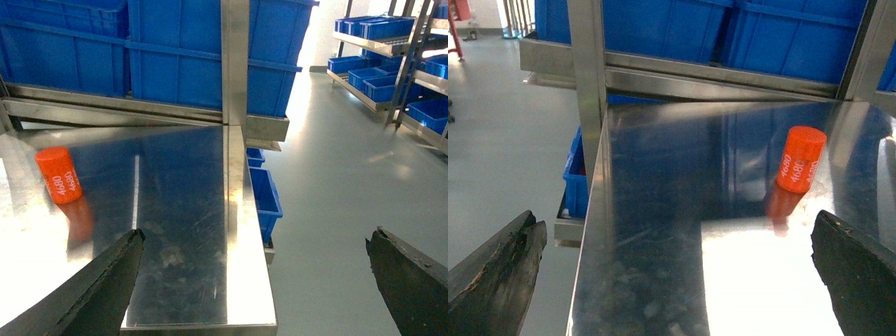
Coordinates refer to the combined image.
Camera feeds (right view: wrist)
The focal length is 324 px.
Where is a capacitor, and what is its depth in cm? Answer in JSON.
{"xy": [801, 159], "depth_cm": 42.6}
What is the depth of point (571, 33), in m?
0.646
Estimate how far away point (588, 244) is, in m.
0.369
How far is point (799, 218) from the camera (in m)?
0.408
